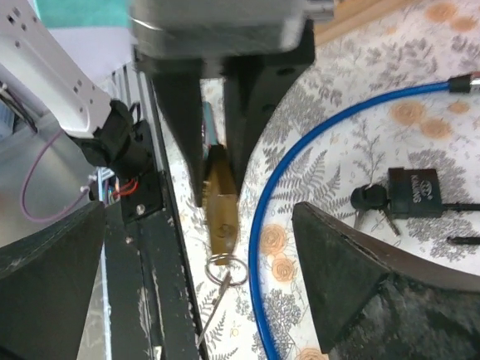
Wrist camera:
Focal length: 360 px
the key seen at [227, 276] lateral side	right
fingertip plane to the key seen at [227, 276] (centimeters)	9.7
